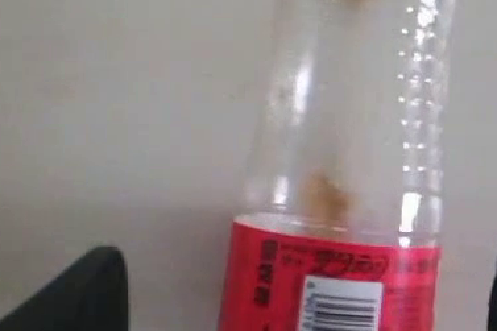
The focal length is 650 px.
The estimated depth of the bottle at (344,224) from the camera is 22 cm.
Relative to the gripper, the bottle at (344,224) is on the right.
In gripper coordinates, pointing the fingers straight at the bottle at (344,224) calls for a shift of 1 cm to the right and 4 cm down.
